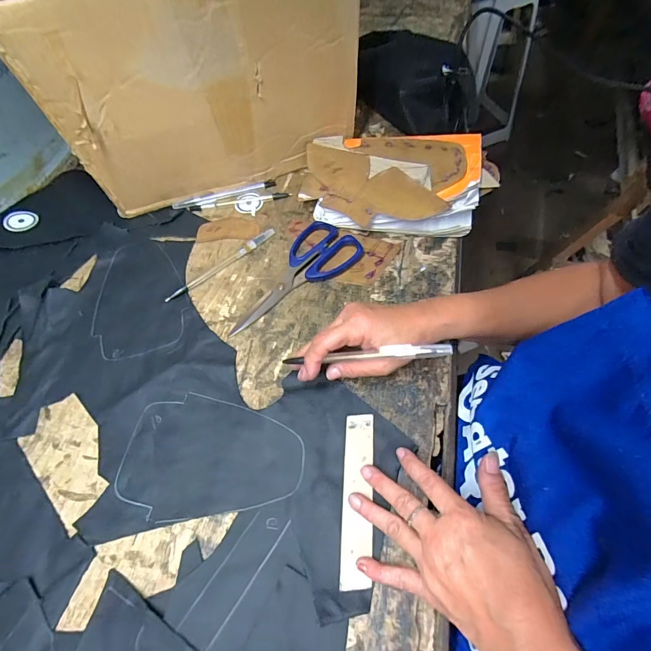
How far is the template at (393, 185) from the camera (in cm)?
44.8
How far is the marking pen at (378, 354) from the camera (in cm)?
31.5
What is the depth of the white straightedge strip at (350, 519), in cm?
30.7
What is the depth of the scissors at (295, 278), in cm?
42.8
